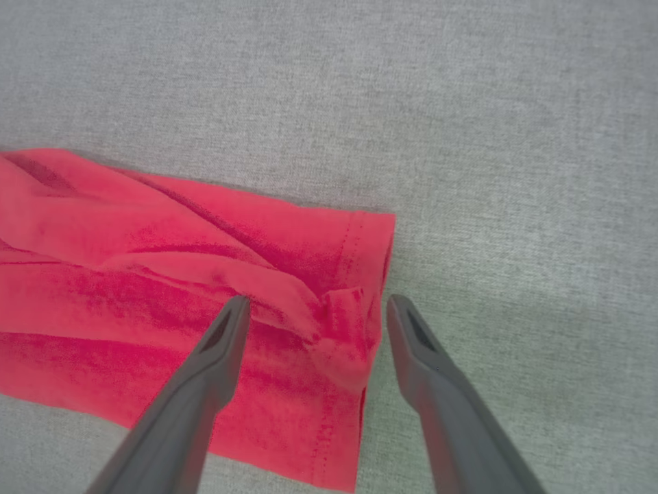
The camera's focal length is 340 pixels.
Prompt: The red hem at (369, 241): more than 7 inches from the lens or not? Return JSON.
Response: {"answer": false}

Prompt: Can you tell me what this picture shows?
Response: A red piece of fabric lies partly folded on a plain grey surface, with two dark gripper fingers reaching in from the bottom edge.

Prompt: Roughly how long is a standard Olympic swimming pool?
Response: 50 metres

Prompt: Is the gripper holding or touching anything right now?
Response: The gripper's fingers are open around a raised fold of the red cloth, but they don't appear to be gripping it.

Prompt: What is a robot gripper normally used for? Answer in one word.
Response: Grasping

